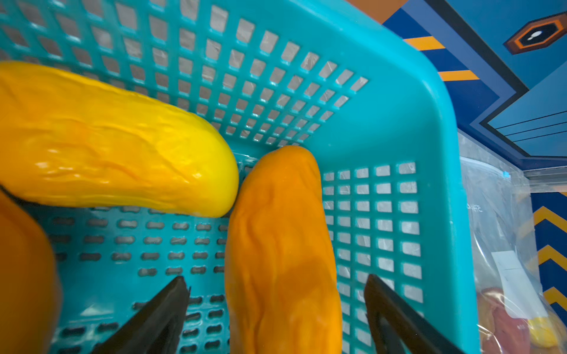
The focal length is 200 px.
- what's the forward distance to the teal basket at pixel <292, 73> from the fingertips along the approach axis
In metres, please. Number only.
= 0.047
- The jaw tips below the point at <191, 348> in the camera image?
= no
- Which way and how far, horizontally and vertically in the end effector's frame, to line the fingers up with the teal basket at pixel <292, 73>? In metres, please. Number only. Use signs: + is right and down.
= 0.007, -0.085
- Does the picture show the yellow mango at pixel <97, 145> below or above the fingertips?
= above
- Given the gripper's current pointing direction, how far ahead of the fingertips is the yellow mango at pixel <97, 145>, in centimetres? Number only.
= 1.4
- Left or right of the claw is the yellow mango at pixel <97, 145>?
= left
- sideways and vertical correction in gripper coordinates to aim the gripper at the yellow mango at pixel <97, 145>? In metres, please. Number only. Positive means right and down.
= -0.073, -0.061
